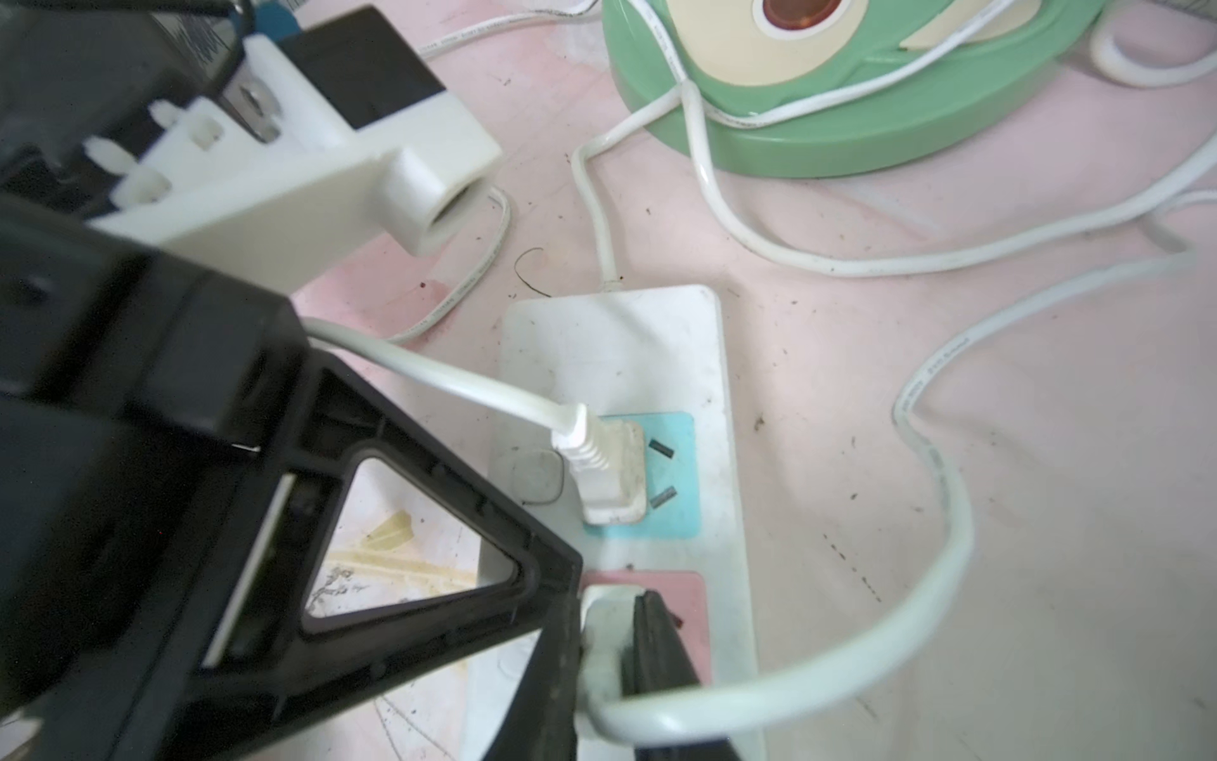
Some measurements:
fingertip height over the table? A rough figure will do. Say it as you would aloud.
Five centimetres.

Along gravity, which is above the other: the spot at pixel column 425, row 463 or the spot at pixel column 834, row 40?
The spot at pixel column 425, row 463.

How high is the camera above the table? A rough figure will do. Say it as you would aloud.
Sixteen centimetres.

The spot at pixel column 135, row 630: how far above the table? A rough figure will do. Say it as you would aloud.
Ten centimetres.

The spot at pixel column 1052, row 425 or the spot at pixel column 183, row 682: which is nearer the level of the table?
The spot at pixel column 1052, row 425.

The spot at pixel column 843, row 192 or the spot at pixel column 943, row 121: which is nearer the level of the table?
The spot at pixel column 843, row 192.

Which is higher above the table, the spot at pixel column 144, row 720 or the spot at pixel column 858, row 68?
The spot at pixel column 144, row 720.

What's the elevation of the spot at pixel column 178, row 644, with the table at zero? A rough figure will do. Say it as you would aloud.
Ten centimetres.

